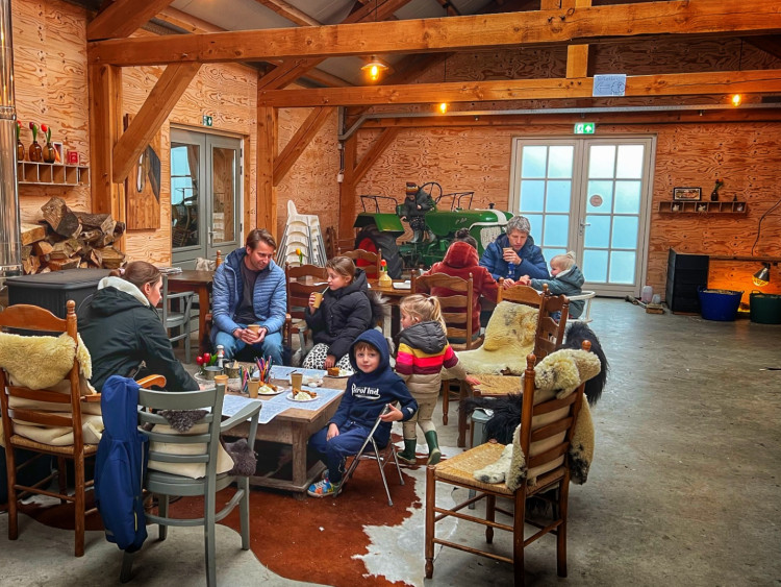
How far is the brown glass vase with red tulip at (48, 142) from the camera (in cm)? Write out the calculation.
Edge pixels: (46, 125), (50, 162)
True span ≈ 27.8 cm
Apparent span = √((50 − 46)² + (162 − 125)²) = 37 px
Focal length ≈ 730 px
Depth = focal length × true span ÷ apparent span = 730 × 27.8 ÷ 37 = 548.5 cm
